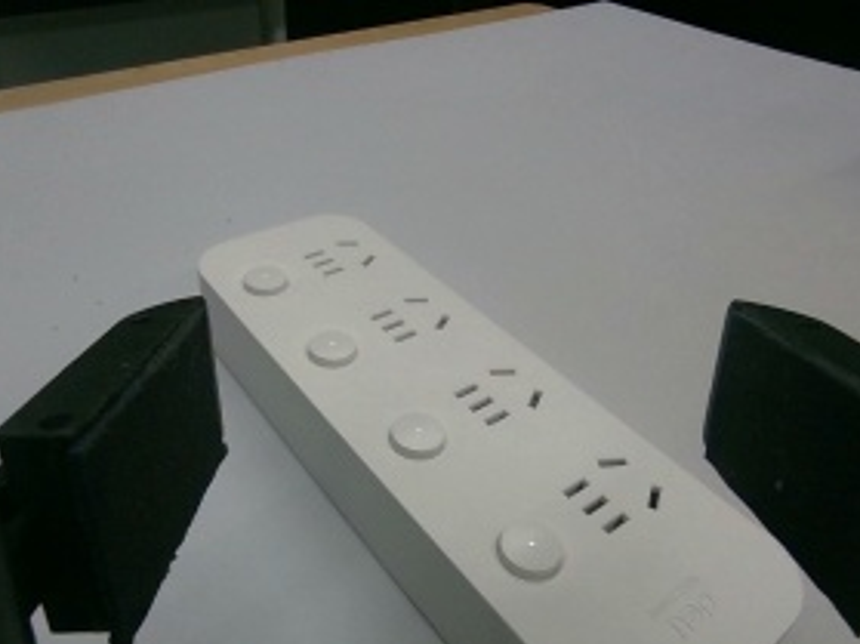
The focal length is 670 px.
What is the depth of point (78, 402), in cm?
7.5
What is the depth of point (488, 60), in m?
0.546
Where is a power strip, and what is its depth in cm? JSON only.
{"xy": [605, 593], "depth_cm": 14.5}
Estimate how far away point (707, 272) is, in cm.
30.8
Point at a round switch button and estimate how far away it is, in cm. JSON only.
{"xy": [531, 553], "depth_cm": 15.0}
